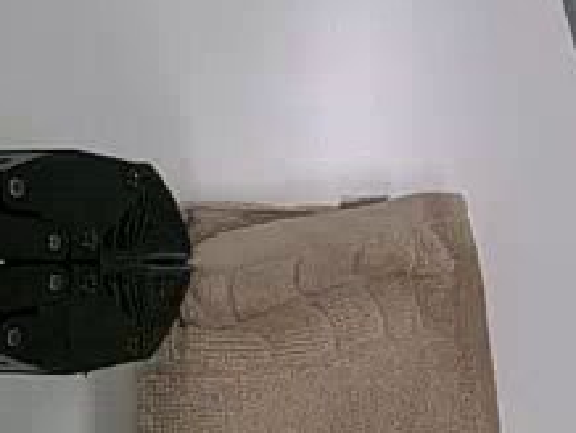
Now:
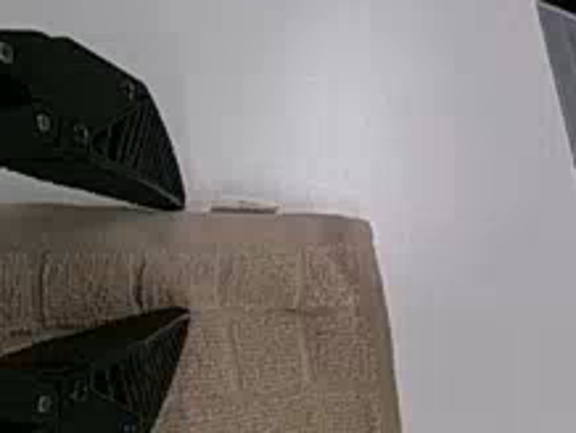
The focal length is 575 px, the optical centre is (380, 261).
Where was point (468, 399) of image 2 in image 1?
[512, 326]
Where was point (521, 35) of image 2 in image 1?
[545, 3]
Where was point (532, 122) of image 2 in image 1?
[558, 83]
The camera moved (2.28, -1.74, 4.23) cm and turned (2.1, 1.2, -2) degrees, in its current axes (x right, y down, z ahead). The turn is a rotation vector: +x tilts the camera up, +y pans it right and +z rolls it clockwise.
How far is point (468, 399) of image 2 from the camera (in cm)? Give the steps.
Same point in image 1: (512, 326)
Lens distortion: small
Corrected for the turn = (512, 326) rotated by (-2.1, -1.2, 2) degrees = (497, 351)
Shift in y = 351 - 399 = -48 px
Pixels from centre = 351 - 261 = 90 px
Depth = (focal length * move down - pixels from centre * move ahead) / shift = (575 * (-1.74) - 90 * 4.23) / (-48) = (-1000.5 - 380.7) / (-48) = -1381.2 / (-48) = 28.8 cm
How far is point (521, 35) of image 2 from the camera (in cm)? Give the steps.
Same point in image 1: (545, 3)
Lens distortion: small
Corrected for the turn = (545, 3) rotated by (-2.1, -1.2, 2) degrees = (538, 35)
Shift in x = 538 - 521 = 17 px
Pixels from centre = 538 - 380 = 158 px
Depth = (focal length * move right - pixels from centre * move ahead) / shift = (575 * 2.28 - 158 * 4.23) / 17 = (1311 - 668.34) / 17 = 642.66 / 17 = 37.8 cm
